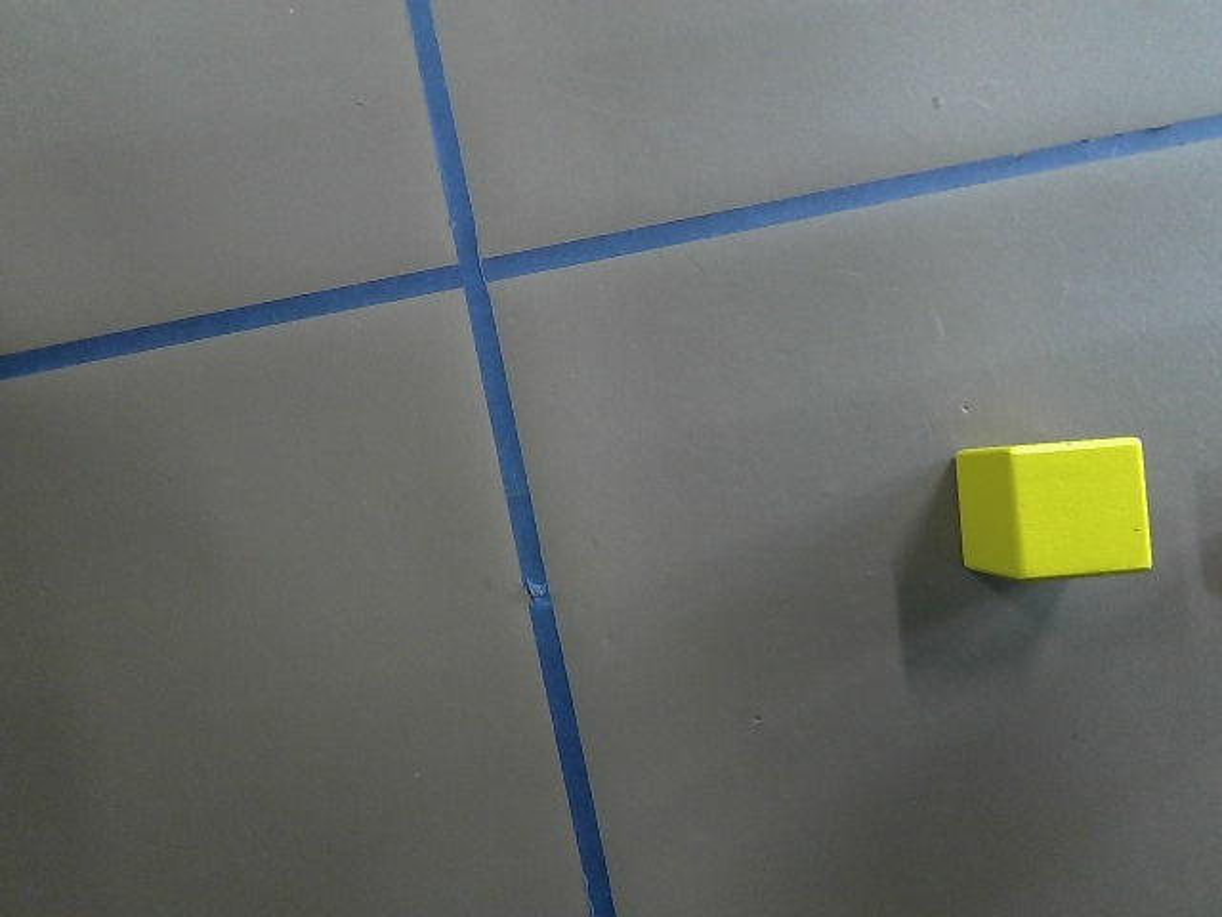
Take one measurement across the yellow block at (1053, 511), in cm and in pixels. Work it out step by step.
Physical span ≈ 4.7 cm
Opposite edges: (1049, 444), (1058, 576)
Span in pixels = √((1058 - 1049)² + (576 - 444)²) = 132 px
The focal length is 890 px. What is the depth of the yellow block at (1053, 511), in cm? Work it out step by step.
Depth = focal length · physical span / span in pixels = 890 · 4.7 / 132 = 31.7 cm
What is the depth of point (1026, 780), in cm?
36.4
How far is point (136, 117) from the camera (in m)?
0.36
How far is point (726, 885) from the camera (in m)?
0.36
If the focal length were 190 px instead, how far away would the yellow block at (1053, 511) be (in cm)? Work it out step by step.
Depth = focal length · physical span / span in pixels = 190 · 4.7 / 132 = 6.8 cm
